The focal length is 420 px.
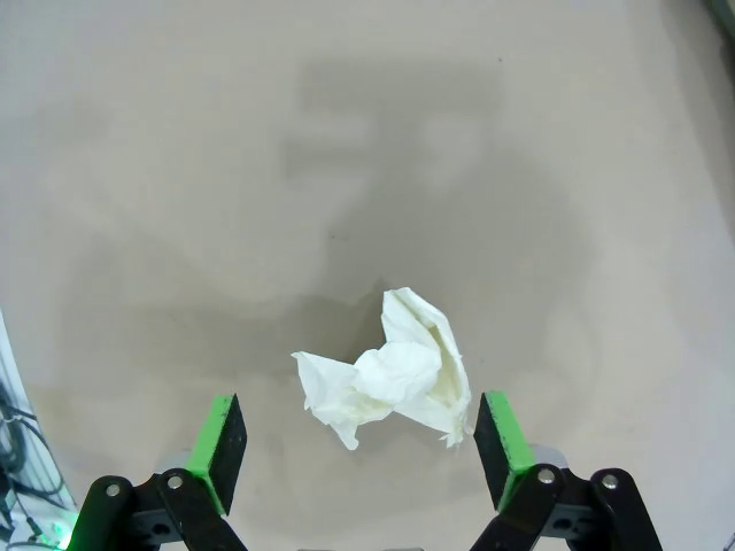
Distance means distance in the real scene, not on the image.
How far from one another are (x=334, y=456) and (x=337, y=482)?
0.062ft

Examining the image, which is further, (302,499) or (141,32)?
(302,499)

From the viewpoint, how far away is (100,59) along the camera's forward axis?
0.14m

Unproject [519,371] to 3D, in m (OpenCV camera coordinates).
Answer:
(0.071, 0.040, 0.185)

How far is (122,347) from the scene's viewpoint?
0.18 m

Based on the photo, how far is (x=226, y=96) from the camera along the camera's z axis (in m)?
0.15

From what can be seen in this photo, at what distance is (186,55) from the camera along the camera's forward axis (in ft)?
0.47

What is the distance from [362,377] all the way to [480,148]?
10.0 centimetres

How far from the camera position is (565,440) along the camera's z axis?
0.20 meters

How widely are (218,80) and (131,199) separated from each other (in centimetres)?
6.5

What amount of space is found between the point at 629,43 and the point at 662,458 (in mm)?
241

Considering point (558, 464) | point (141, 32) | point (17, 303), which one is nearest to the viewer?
point (558, 464)

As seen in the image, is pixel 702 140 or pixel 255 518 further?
pixel 255 518

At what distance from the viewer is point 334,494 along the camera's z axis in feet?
0.68

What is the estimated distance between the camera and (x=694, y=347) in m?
0.18

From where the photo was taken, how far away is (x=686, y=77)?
141 mm

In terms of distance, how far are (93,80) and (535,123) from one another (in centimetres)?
19.7

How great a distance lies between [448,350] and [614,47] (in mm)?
152

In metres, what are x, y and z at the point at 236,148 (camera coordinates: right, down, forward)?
(-0.054, -0.056, 0.157)

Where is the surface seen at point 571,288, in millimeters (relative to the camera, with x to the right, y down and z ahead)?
(91, 1, 173)

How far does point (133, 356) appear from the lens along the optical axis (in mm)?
185

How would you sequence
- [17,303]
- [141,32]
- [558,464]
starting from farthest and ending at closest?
[17,303]
[141,32]
[558,464]
